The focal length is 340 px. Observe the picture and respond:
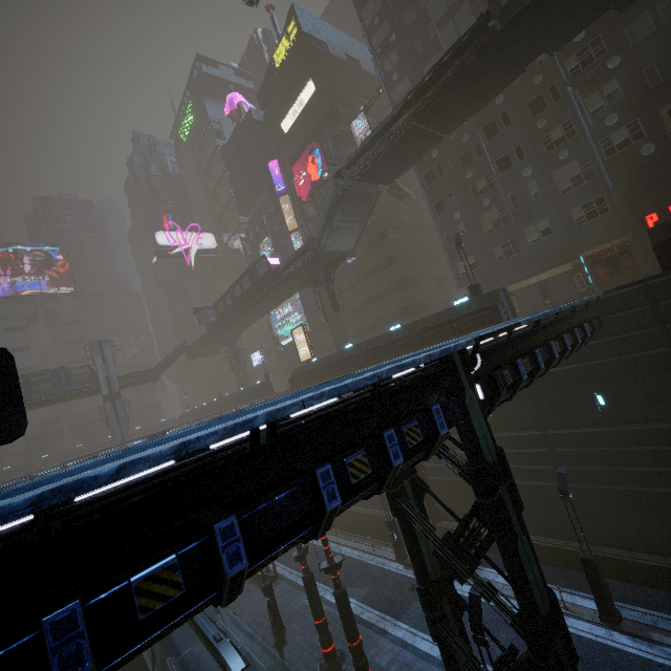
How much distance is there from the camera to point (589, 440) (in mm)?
16438

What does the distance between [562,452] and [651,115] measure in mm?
21583

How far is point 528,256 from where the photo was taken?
2592 cm

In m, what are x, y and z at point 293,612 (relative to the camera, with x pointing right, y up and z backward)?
(-2.44, -15.91, -19.25)

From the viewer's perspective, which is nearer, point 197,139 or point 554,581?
point 554,581

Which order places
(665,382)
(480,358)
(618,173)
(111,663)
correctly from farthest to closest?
(618,173)
(665,382)
(480,358)
(111,663)

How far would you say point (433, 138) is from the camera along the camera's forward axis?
24281 mm

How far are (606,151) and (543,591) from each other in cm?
2640

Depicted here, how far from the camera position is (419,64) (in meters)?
31.4

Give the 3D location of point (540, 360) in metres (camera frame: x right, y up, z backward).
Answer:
(5.80, -0.70, -9.50)

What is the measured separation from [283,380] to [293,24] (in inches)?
2115

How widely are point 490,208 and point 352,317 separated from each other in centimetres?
1966

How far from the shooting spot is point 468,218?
2908cm

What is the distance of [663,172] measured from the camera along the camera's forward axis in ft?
65.4

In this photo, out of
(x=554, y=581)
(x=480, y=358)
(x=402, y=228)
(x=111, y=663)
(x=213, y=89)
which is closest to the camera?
(x=111, y=663)

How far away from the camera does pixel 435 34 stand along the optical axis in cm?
3002

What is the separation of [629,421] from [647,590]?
265 inches

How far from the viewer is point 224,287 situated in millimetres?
79312

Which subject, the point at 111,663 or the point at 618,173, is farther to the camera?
the point at 618,173

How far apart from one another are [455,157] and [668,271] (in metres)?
21.5

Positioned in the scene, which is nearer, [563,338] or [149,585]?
[149,585]

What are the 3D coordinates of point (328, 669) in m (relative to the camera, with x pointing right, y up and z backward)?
(-0.30, -14.50, -14.57)

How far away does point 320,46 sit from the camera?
43.2 m
